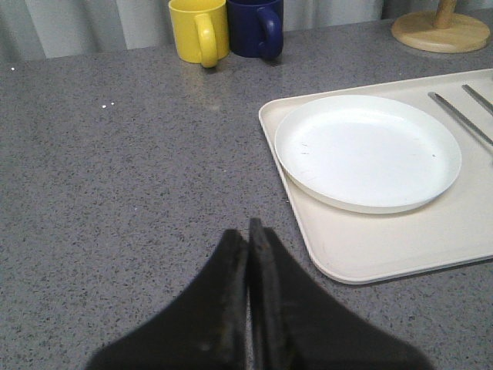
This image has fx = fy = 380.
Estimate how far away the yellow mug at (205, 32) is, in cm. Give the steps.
Real size: about 8.2 cm
Edge pixels: (174, 35), (227, 30)
Size in the image = sqrt((227 - 174)^2 + (35 - 30)^2) = 53 px
Depth = focal length * real size / size in the image = 380 * 8.2 / 53 = 58.8 cm
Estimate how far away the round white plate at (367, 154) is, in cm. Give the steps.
Real size: about 18.1 cm
Edge pixels: (276, 154), (461, 154)
Size in the image = 461 - 276 = 185 px
Depth = focal length * real size / size in the image = 380 * 18.1 / 185 = 37.2 cm
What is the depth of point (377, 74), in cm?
54.1
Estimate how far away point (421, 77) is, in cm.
52.7
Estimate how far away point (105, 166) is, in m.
0.415
